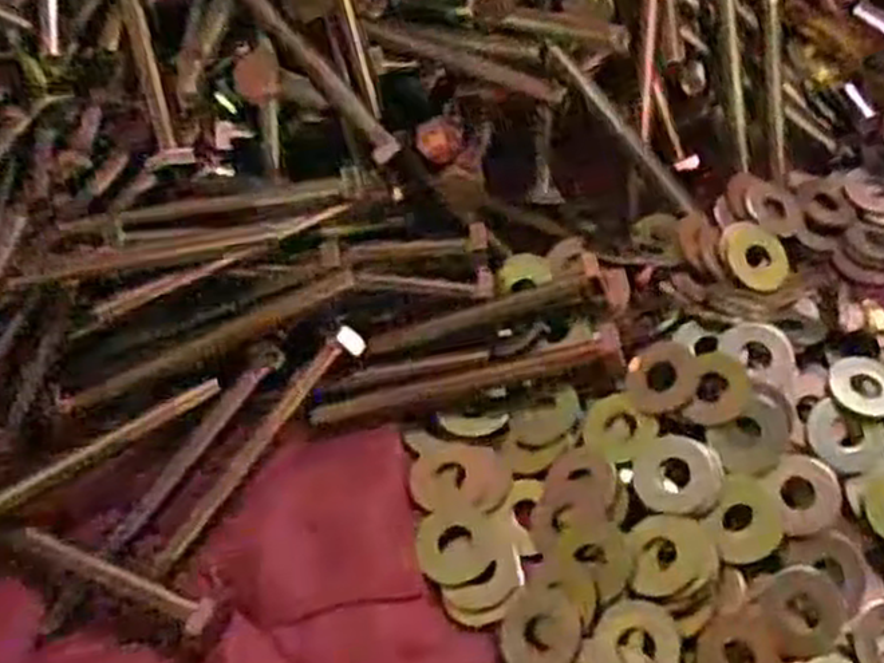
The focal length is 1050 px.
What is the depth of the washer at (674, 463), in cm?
31.6
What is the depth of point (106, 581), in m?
0.295
